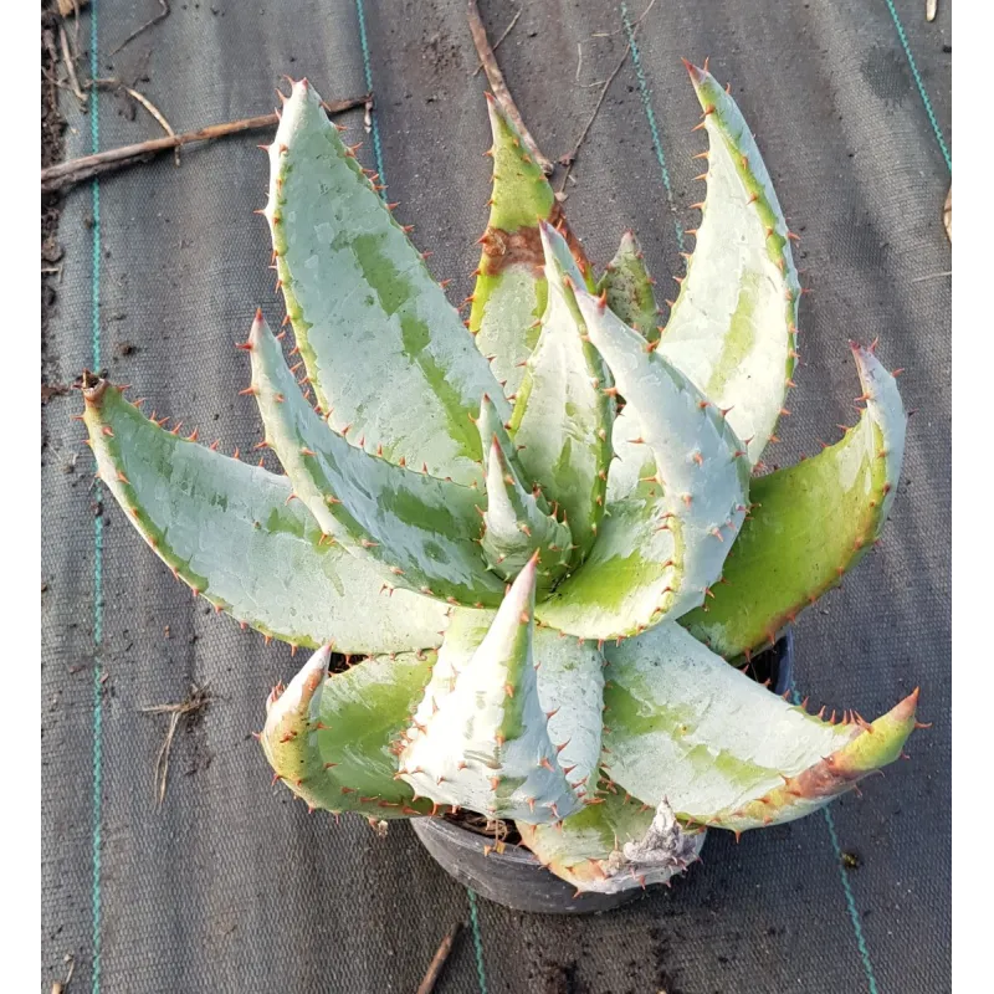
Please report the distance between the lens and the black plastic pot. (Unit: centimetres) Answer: about 65.6 cm
